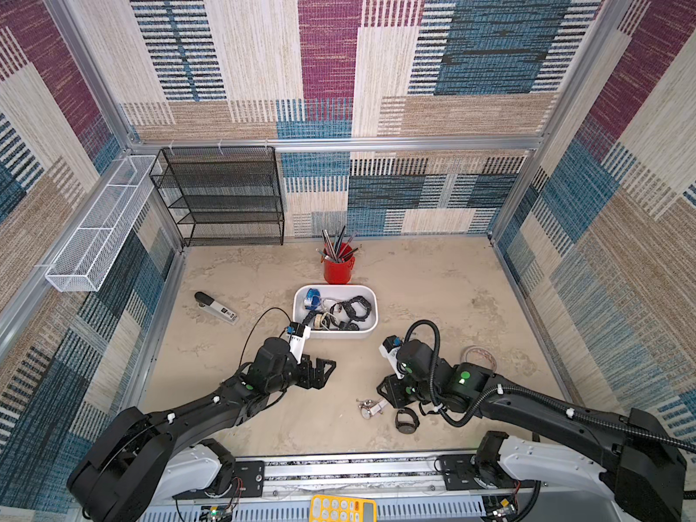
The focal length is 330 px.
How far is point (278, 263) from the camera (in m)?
1.166
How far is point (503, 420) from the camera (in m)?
0.549
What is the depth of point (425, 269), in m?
1.149
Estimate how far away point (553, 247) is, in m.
0.958
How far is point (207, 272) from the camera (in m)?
1.141
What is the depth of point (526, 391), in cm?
53.1
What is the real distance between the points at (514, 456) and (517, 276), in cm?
69.8
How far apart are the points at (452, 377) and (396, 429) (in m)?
0.279
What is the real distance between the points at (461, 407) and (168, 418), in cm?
46.9
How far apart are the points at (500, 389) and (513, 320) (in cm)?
56.3
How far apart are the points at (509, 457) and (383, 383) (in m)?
0.273
